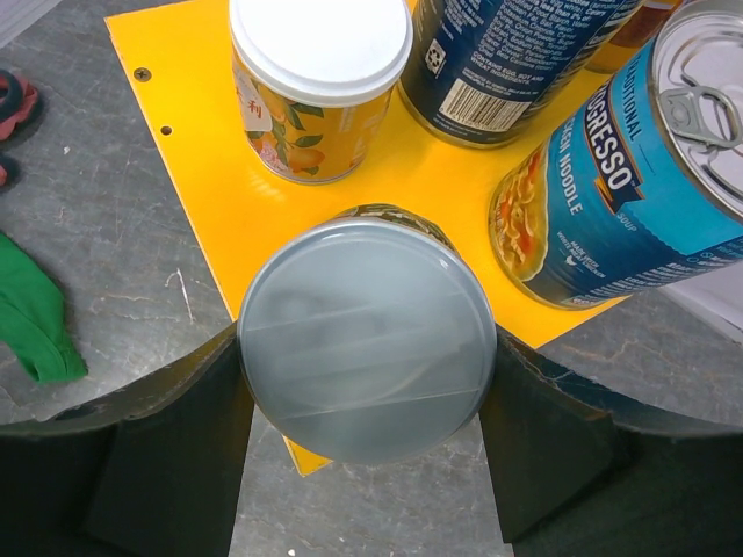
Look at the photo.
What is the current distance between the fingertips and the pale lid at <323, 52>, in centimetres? roughly 9.7 centimetres
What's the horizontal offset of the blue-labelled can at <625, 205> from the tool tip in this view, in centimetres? right 8.7 centimetres
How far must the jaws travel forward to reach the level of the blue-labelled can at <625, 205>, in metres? roughly 0.032 metres
